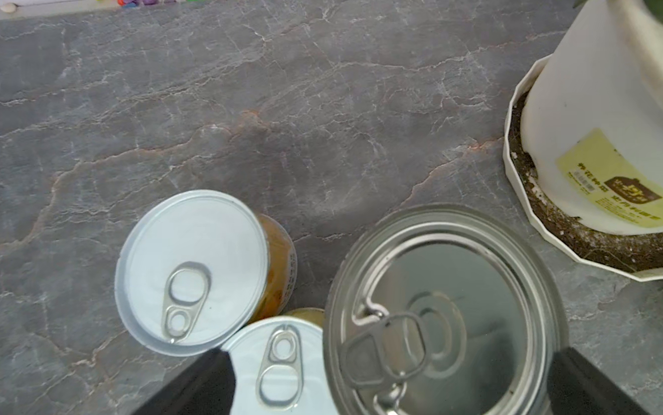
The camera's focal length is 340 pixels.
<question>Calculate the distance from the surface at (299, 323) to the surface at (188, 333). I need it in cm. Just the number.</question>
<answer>5.3</answer>
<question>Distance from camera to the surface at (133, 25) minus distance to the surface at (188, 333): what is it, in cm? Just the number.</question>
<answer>11.6</answer>
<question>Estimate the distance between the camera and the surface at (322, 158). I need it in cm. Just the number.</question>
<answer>24.9</answer>
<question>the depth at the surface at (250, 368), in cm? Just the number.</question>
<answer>17.1</answer>
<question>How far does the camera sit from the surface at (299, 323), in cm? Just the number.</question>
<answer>17.0</answer>
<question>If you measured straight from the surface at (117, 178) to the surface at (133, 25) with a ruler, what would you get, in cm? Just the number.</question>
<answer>12.1</answer>
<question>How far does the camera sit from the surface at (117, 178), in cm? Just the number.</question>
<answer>26.9</answer>
